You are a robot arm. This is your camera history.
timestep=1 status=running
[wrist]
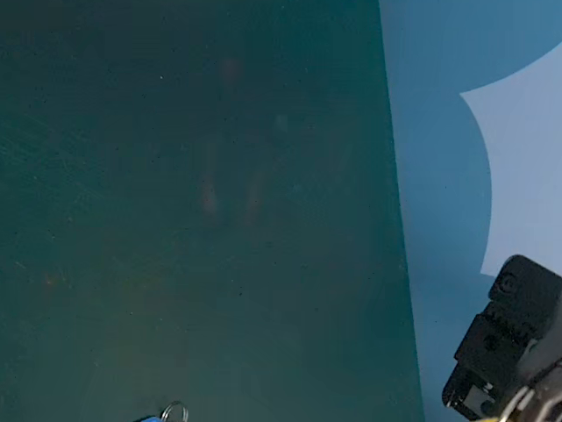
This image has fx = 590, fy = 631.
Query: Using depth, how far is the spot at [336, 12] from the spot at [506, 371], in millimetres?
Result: Approximately 492 millimeters.
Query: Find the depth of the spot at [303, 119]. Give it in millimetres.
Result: Approximately 558 millimeters.
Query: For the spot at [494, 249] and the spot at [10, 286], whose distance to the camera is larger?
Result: The spot at [494, 249].
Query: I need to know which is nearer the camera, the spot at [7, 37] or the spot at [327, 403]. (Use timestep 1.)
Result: The spot at [7, 37].
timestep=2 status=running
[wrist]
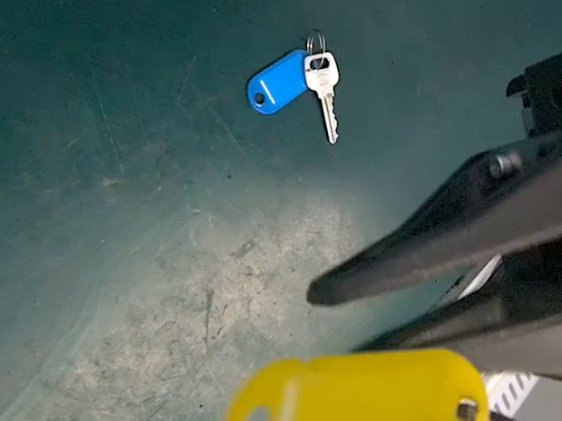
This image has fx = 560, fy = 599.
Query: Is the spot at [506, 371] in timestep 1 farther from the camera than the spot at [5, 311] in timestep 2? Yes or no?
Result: No.
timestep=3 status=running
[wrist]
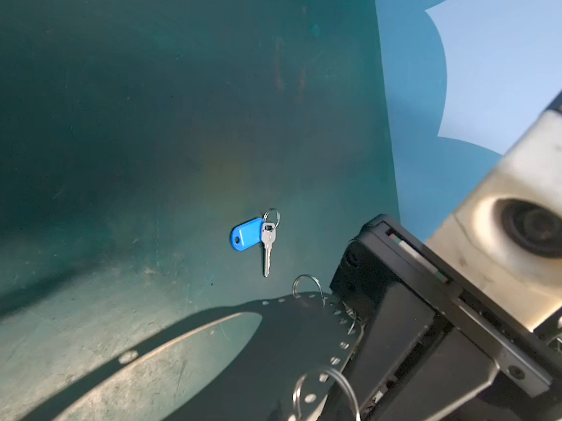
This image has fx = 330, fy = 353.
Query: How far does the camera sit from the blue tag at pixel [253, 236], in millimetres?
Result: Approximately 330 millimeters.
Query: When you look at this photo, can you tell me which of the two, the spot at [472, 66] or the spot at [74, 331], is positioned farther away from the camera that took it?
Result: The spot at [472, 66].
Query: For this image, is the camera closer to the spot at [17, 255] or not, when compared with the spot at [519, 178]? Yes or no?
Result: No.
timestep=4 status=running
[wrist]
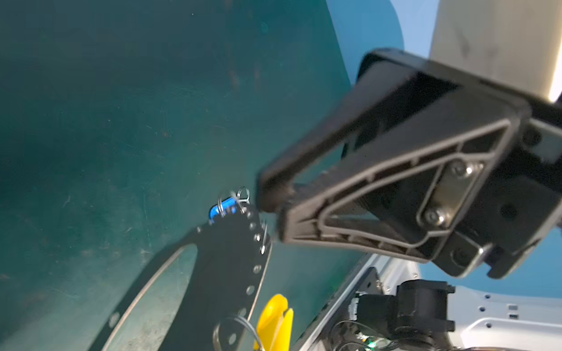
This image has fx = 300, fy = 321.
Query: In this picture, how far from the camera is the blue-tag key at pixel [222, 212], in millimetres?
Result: Approximately 340 millimeters.
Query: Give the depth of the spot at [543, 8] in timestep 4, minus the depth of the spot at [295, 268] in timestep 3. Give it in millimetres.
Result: -278 millimeters.
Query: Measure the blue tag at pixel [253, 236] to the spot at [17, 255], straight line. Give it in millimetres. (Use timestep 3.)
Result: Approximately 181 millimeters.
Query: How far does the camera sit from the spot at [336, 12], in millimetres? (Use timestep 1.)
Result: Approximately 634 millimeters.
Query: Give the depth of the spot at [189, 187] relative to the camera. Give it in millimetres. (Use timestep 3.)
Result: Approximately 278 millimeters.
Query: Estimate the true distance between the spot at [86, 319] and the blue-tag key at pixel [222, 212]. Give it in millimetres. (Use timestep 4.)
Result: Approximately 162 millimeters.
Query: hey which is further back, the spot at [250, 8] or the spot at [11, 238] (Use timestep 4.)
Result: The spot at [250, 8].
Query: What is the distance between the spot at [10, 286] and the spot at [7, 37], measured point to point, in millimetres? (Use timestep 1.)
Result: Approximately 118 millimeters.
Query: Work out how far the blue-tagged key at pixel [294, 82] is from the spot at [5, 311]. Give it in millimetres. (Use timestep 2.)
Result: Approximately 172 millimeters.
